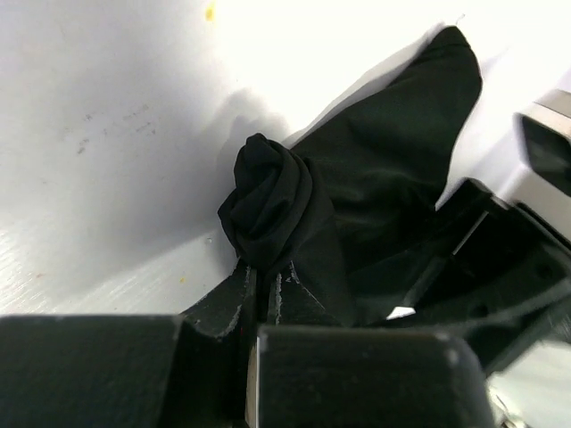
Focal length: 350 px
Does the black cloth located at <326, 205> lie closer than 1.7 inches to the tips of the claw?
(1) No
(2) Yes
(2)
